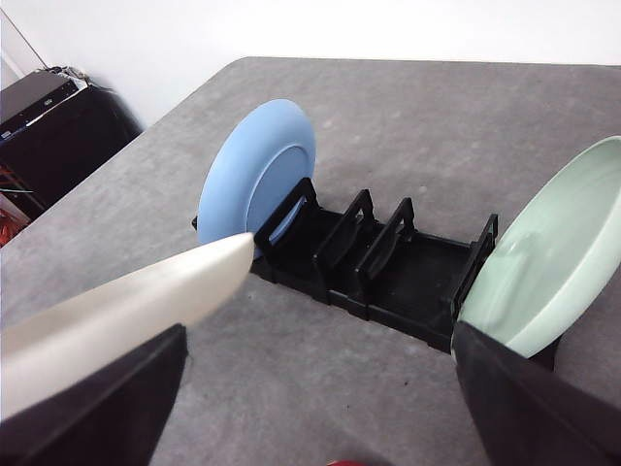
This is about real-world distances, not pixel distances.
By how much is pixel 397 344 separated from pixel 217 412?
0.621ft

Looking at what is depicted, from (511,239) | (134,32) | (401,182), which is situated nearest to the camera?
(511,239)

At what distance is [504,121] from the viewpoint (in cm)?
59.9

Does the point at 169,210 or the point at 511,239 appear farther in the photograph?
the point at 169,210

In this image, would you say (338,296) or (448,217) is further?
(448,217)

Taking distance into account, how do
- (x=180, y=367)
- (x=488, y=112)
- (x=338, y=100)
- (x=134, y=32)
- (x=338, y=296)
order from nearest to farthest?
(x=180, y=367) → (x=338, y=296) → (x=488, y=112) → (x=338, y=100) → (x=134, y=32)

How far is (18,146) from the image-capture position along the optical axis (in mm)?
1519

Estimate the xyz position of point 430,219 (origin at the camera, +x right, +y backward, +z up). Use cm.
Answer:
(13.2, -52.2, 1.4)

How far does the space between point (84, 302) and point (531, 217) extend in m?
0.38

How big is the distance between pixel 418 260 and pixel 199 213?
236 millimetres

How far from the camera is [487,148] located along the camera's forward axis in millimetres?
574

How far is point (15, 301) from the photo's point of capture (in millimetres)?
680

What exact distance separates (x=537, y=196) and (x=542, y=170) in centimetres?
13.4

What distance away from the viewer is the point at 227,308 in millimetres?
527

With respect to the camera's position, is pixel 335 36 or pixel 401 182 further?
pixel 335 36

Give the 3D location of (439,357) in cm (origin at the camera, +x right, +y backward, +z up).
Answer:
(11.0, -40.4, -11.6)

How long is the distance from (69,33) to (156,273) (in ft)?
5.54

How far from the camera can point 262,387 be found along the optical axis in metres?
0.44

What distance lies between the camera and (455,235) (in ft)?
1.62

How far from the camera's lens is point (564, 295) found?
9.55 inches

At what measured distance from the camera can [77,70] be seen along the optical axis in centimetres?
180.8

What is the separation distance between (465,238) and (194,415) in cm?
34.0

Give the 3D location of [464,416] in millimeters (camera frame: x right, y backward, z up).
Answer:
(120, -363, -152)
